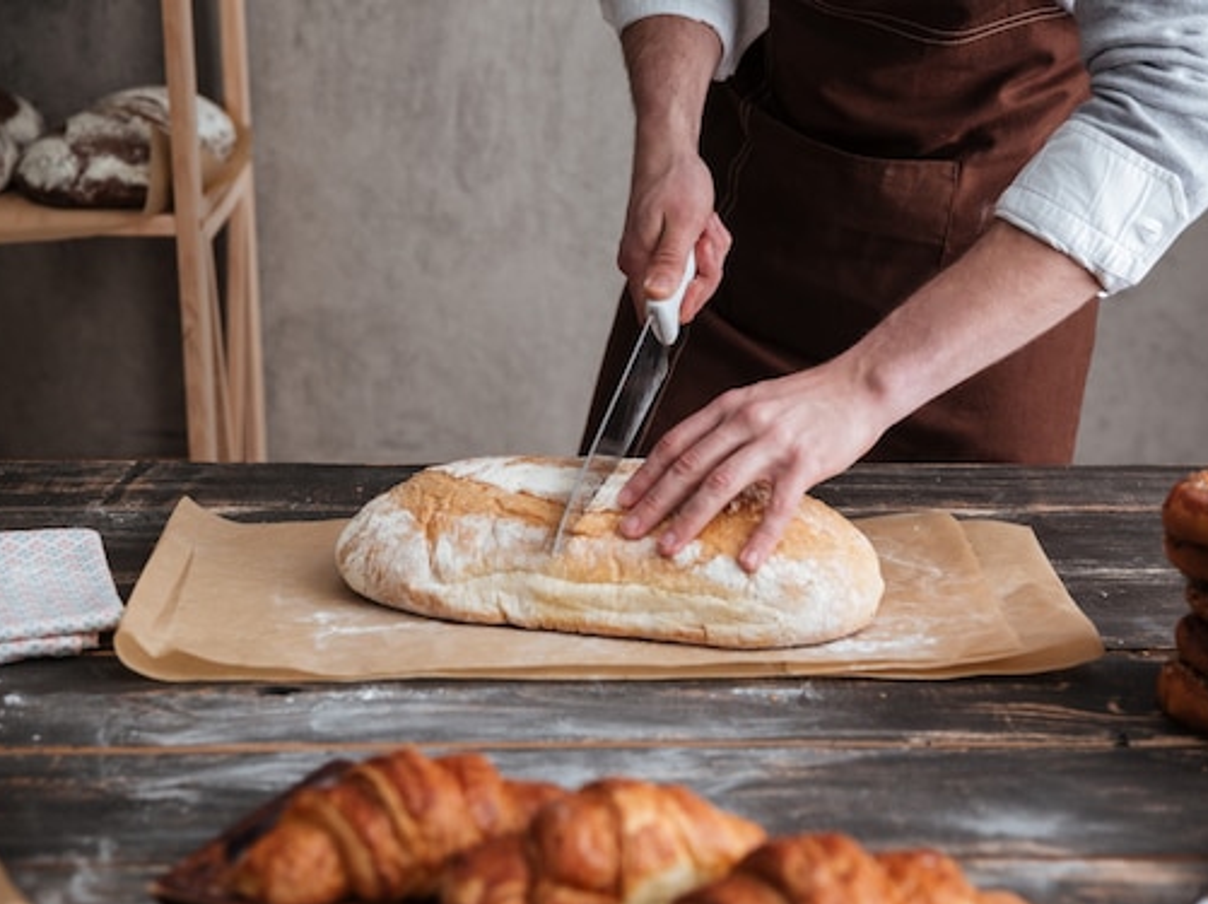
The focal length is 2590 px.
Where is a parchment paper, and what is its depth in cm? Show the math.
Pixel: (355, 637)
Opposite edges: (131, 615), (1093, 630)
Size in pixels = sqrt((1093 - 131)**2 + (630 - 615)**2) = 962 px
True size ~ 56.3 cm
Depth = focal length * true size / size in pixels = 2590 * 56.3 / 962 = 151.6 cm
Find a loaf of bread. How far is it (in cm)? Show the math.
Pixel: (594, 565)
Opposite edges: (343, 536), (878, 594)
Size in pixels = sqrt((878 - 343)**2 + (594 - 536)**2) = 538 px
True size ~ 31.7 cm
Depth = focal length * true size / size in pixels = 2590 * 31.7 / 538 = 152.6 cm
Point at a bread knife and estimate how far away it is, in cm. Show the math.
Pixel: (628, 403)
Opposite edges: (558, 553), (695, 254)
Size in pixels = sqrt((695 - 558)**2 + (553 - 254)**2) = 329 px
True size ~ 21.1 cm
Depth = focal length * true size / size in pixels = 2590 * 21.1 / 329 = 166.1 cm
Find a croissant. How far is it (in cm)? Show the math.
Pixel: (382, 830)
Opposite edges: (225, 883), (558, 787)
Size in pixels = sqrt((558 - 225)**2 + (883 - 787)**2) = 347 px
True size ~ 15.9 cm
Depth = focal length * true size / size in pixels = 2590 * 15.9 / 347 = 118.7 cm
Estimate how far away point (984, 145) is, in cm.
183.7
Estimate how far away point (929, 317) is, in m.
1.573
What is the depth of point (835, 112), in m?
1.858
